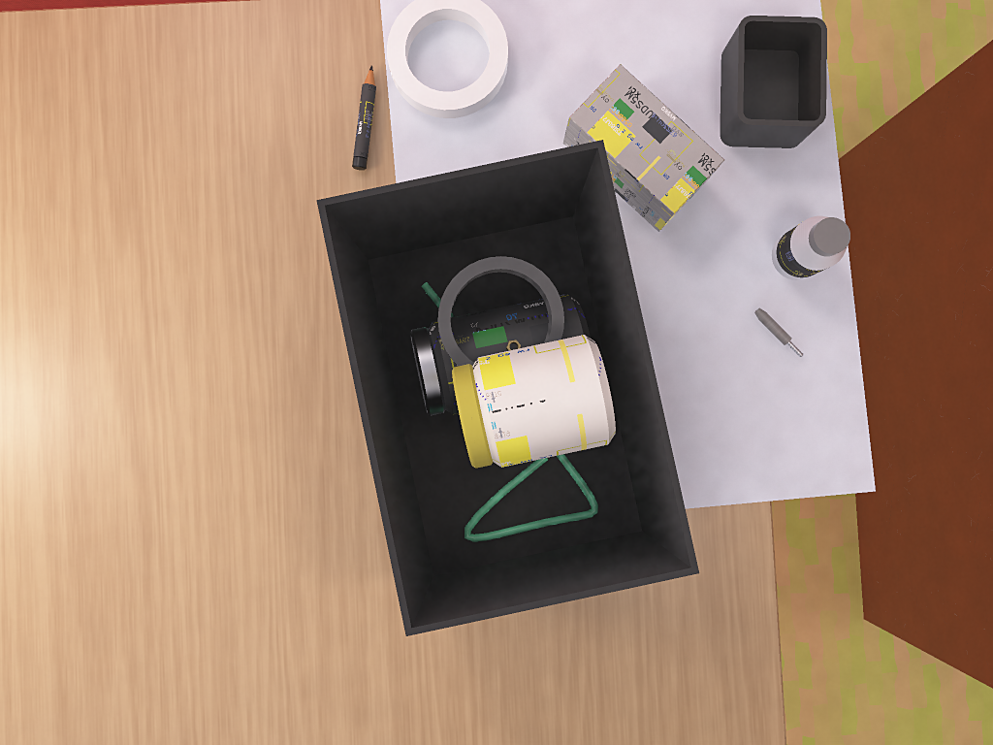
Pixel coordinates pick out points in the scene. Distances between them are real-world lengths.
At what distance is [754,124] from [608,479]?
0.332 meters

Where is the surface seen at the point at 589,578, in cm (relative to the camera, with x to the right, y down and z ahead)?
(6.6, 14.6, 67.7)

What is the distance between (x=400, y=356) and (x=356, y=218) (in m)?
0.186

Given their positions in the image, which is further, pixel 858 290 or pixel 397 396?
pixel 858 290

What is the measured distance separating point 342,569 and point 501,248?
323 millimetres

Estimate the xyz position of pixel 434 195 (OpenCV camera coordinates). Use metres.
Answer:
(-0.044, -0.127, 0.687)

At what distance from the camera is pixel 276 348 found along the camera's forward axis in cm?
86.6

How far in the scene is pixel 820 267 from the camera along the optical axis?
2.630 feet

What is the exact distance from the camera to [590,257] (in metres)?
0.813

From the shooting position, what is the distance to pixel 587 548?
0.820 meters

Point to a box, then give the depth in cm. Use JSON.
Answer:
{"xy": [643, 146], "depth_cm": 79.9}

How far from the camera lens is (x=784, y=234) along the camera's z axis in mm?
849

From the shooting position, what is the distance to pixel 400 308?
0.864 meters

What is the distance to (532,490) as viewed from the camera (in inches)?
33.68

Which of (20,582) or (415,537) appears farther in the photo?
(20,582)

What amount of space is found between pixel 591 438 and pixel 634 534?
0.218 metres

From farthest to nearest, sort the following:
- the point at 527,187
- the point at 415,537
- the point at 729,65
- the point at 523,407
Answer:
the point at 729,65, the point at 415,537, the point at 527,187, the point at 523,407

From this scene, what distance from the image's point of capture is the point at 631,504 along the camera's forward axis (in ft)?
2.804
